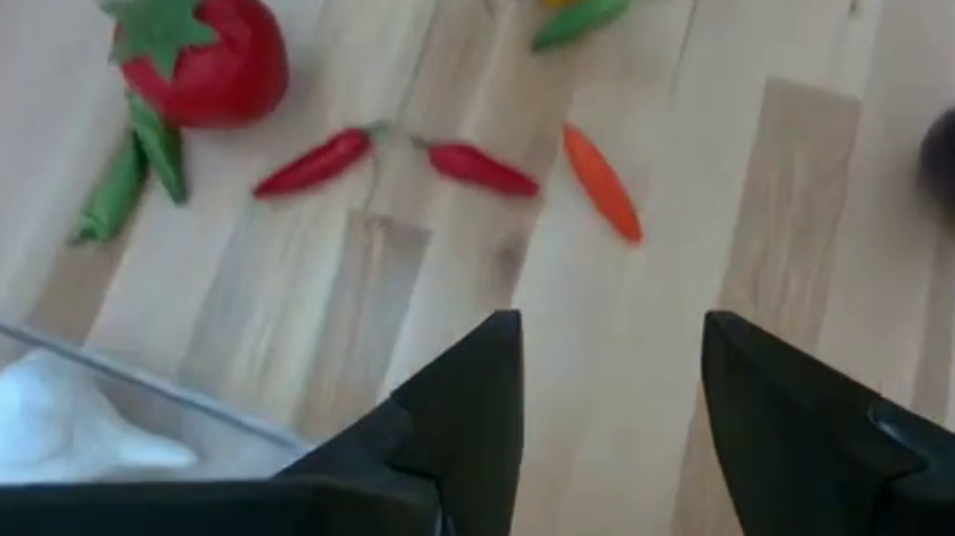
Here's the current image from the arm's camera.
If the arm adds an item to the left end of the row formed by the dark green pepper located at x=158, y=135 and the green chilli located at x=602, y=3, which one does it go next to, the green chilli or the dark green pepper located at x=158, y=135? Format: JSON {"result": "the dark green pepper"}
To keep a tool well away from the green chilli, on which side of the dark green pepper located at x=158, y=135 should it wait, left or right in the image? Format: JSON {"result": "left"}
